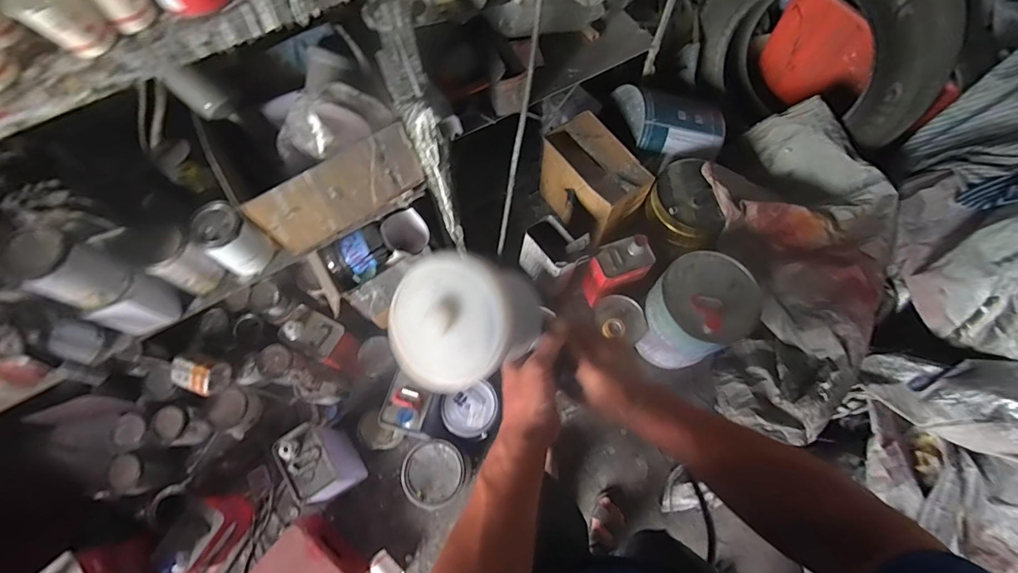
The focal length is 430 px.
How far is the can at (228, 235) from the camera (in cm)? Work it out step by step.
Opposite edges: (196, 212), (265, 268)
Physical span ≈ 19.5 cm
Apparent span = √((265 − 196)² + (268 − 212)²) = 89 px
Distance from the camera = focal length × physical span ÷ apparent span = 430 × 19.5 ÷ 89 = 94.2 cm
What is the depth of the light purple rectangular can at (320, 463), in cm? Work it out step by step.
Opposite edges: (299, 426), (338, 495)
Physical span ≈ 22.1 cm
Apparent span = √((338 − 299)² + (495 − 426)²) = 79 px
Distance from the camera = focal length × physical span ÷ apparent span = 430 × 22.1 ÷ 79 = 120.3 cm
